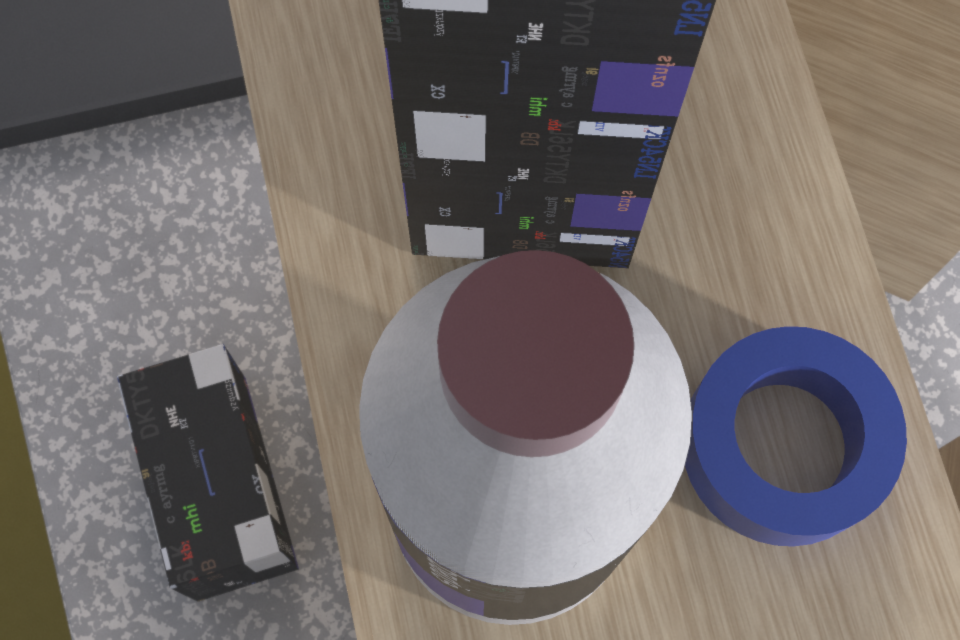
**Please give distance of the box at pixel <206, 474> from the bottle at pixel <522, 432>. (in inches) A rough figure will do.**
21 inches

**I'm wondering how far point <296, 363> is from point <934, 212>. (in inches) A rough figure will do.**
15 inches

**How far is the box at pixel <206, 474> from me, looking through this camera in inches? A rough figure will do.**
28 inches

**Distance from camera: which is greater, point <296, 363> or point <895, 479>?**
point <296, 363>

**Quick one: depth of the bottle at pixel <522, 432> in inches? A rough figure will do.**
8 inches

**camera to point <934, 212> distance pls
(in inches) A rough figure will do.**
28 inches

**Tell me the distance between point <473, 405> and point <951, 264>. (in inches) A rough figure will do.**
27 inches

